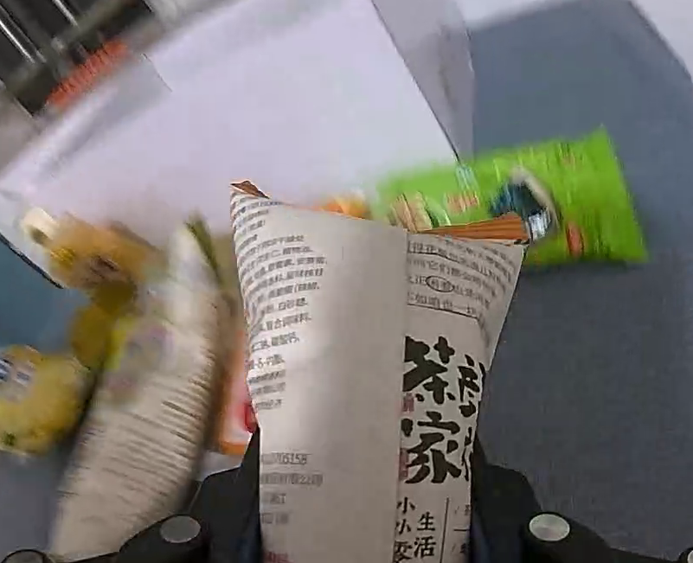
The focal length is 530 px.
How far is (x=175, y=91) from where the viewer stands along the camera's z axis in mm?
260

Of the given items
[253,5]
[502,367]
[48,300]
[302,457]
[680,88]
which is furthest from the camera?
[48,300]

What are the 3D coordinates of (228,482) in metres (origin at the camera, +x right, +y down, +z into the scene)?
(-0.021, 0.035, 0.086)

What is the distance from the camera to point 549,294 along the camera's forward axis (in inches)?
8.19

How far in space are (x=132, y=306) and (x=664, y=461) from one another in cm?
32.9

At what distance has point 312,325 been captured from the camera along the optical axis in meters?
0.086

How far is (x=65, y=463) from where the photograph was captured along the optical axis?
30.1 centimetres

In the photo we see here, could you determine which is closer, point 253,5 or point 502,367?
point 502,367

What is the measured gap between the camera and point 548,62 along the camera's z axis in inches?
12.65

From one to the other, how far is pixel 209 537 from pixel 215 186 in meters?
0.264

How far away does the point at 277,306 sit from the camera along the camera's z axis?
9.0 cm

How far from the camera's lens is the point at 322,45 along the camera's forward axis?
230mm

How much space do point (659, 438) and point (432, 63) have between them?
0.222m

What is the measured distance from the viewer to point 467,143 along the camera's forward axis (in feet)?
0.947

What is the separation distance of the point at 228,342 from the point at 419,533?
0.631 ft

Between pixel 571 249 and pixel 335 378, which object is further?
pixel 571 249

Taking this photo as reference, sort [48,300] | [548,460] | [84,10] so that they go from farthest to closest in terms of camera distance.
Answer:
[84,10]
[48,300]
[548,460]

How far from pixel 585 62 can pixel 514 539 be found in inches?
12.66

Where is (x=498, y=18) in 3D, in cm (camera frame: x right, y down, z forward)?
(13.0, -22.8, 40.8)

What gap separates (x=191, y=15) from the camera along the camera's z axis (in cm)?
49.2

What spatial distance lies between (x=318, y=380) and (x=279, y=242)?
0.027 metres

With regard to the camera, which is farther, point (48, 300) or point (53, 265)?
point (48, 300)

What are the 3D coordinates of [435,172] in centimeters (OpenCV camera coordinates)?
(4.5, -5.5, 26.3)
